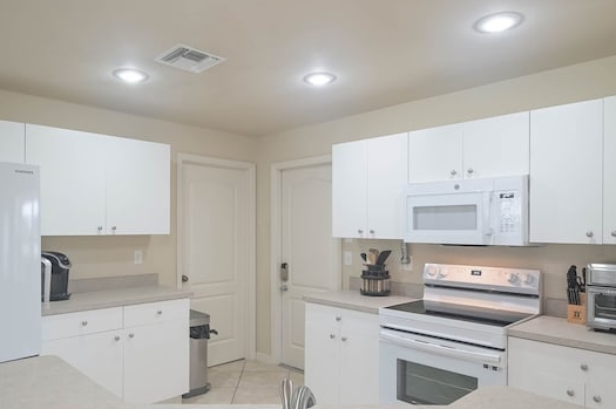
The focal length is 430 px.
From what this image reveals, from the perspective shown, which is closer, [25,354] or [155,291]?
[25,354]

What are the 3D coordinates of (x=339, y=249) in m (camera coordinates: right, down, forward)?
(0.29, 0.41, 3.97)

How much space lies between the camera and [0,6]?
187 cm

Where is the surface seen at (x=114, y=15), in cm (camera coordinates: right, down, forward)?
(-89, -87, 198)

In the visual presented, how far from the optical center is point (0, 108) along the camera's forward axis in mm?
2982

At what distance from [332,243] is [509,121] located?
1865mm

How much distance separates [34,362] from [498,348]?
224 centimetres

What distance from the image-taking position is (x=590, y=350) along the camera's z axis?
213cm

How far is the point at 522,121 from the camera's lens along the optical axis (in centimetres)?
266

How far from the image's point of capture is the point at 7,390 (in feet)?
4.34

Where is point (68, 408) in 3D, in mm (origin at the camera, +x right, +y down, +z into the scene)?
(-706, 602, 1217)

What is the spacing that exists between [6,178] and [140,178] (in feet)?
3.55

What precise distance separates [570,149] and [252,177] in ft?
9.91

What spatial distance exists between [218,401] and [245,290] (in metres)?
1.37

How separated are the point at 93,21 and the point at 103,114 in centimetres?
166

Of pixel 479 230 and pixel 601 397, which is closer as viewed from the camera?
pixel 601 397

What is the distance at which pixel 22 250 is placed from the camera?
2440mm

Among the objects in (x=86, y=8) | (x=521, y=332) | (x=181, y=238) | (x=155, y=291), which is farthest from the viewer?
(x=181, y=238)

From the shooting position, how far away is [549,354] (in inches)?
88.5

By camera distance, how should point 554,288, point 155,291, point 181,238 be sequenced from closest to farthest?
point 554,288, point 155,291, point 181,238

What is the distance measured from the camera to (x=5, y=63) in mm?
2515

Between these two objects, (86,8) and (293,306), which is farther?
(293,306)

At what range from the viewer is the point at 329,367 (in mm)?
3198
